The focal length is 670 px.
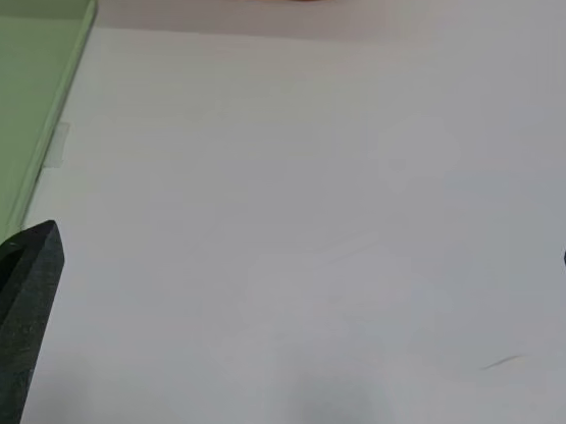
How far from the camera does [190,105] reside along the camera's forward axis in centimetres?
34.6

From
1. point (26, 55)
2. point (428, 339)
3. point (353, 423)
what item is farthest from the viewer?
point (26, 55)

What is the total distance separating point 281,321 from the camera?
26.0cm

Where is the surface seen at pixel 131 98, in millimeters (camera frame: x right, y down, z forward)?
(-79, -58, 346)

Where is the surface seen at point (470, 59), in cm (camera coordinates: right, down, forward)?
(10.7, -8.6, 39.3)

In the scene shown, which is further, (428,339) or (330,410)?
(428,339)

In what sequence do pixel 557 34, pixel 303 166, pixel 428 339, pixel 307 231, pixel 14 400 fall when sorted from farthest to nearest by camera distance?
pixel 557 34, pixel 303 166, pixel 307 231, pixel 428 339, pixel 14 400

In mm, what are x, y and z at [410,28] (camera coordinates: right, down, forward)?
(75, -109, 410)

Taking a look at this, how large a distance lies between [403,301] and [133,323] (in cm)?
10.9

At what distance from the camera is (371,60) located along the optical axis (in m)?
0.385

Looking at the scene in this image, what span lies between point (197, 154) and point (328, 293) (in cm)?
9.9

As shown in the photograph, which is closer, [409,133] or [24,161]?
[24,161]

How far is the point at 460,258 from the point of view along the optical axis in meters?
0.289

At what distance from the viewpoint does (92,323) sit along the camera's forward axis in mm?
252

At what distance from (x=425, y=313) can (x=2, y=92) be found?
0.775 feet

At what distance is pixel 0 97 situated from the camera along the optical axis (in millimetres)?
337

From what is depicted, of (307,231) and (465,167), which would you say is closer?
(307,231)

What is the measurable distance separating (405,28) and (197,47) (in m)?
0.125

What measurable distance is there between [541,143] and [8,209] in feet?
0.853

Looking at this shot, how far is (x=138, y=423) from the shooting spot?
0.225 metres

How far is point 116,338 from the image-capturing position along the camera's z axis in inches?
9.75

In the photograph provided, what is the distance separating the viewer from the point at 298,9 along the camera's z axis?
1.361 feet

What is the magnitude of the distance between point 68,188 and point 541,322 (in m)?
0.211
